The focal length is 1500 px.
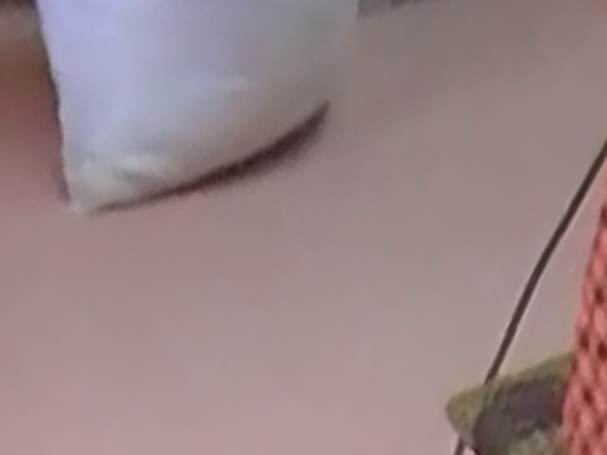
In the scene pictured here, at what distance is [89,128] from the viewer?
193.3 cm

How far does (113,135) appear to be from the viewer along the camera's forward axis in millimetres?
1933

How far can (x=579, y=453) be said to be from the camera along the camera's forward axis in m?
0.776

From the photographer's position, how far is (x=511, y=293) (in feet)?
6.846

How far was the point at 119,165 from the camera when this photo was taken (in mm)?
1946
